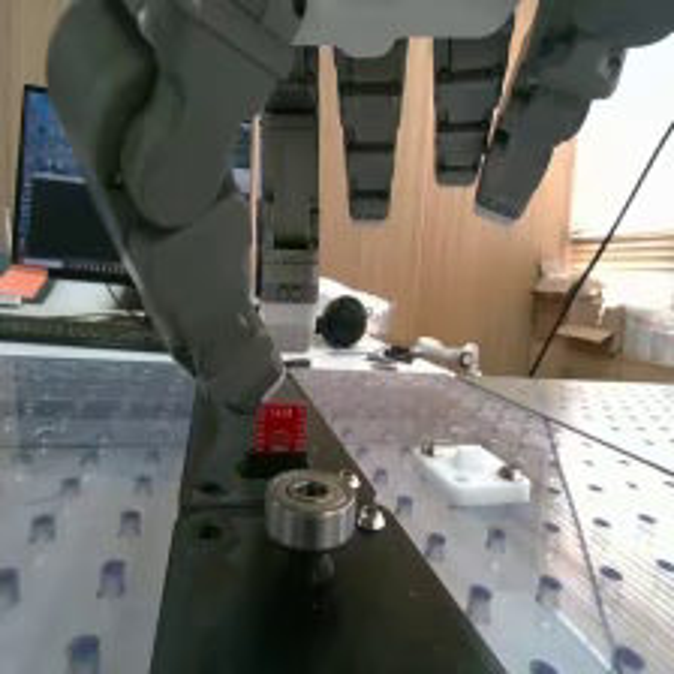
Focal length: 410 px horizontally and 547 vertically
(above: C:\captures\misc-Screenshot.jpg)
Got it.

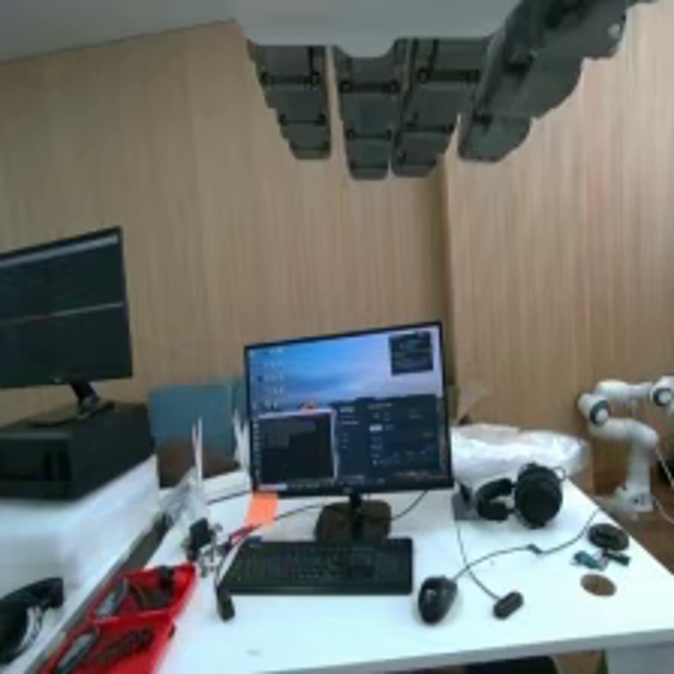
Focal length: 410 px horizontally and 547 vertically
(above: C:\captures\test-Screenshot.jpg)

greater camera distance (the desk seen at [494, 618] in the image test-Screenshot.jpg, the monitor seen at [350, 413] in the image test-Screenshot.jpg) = The monitor.
